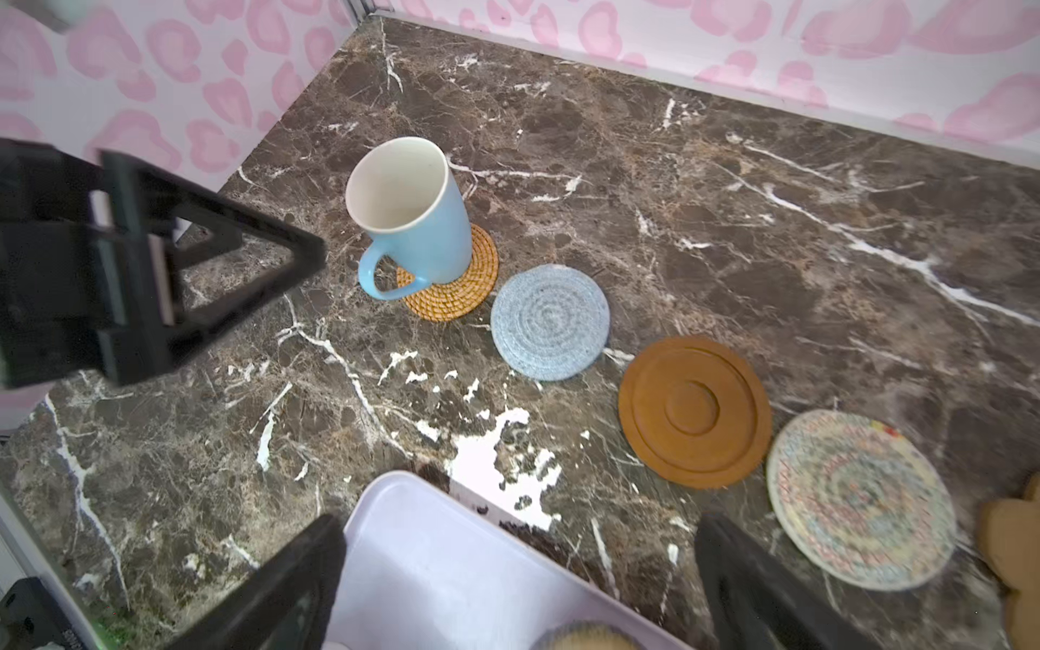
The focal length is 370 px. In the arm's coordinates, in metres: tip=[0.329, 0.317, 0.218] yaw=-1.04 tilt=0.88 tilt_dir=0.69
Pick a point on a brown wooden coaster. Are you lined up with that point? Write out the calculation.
Brown wooden coaster: at (439, 303)
Spot straight below the gripper: (562, 502)
Gap right in the image ≈ -0.112 m
Gap up in the image ≈ 0.165 m
Image right, in the arm's axes = (cos(yaw), sin(yaw)) = (cos(-1.04), sin(-1.04)) = (0.506, -0.862)
Image up, in the arm's axes = (-sin(yaw), cos(yaw)) = (0.862, 0.506)
Move = gap right · image right + gap up · image up = -0.112 · (0.506, -0.862) + 0.165 · (0.862, 0.506) = (0.086, 0.180) m
Target = tip + move = (0.329, 0.317) + (0.086, 0.180) = (0.415, 0.497) m
Length of the move = √(0.086² + 0.180²) = 0.199 m
Lined up (within 0.02 m)? 0.199 ≥ 0.02, so no
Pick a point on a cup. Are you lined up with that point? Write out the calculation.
Cup: at (406, 206)
Spot straight below the gripper: (562, 502)
Gap right in the image ≈ -0.129 m
Gap up in the image ≈ 0.236 m
Image right, in the arm's axes = (cos(yaw), sin(yaw)) = (cos(-1.04), sin(-1.04)) = (0.506, -0.862)
Image up, in the arm's axes = (-sin(yaw), cos(yaw)) = (0.862, 0.506)
Move = gap right · image right + gap up · image up = -0.129 · (0.506, -0.862) + 0.236 · (0.862, 0.506) = (0.138, 0.231) m
Target = tip + move = (0.329, 0.317) + (0.138, 0.231) = (0.467, 0.548) m
Length of the move = √(0.138² + 0.231²) = 0.269 m
Lined up (within 0.02 m)? 0.269 ≥ 0.02, so no
